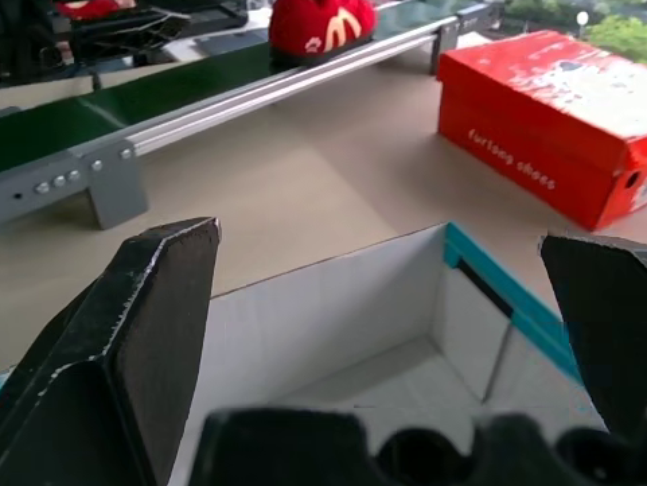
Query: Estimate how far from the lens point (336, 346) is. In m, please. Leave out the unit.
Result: 0.286
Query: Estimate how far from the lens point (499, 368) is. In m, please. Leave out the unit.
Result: 0.270
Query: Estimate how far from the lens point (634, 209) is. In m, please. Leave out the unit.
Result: 0.442
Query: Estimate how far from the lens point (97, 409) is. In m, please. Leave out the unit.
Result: 0.063
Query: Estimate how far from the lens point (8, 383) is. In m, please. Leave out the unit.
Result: 0.060
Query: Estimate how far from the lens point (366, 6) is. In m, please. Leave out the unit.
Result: 0.551
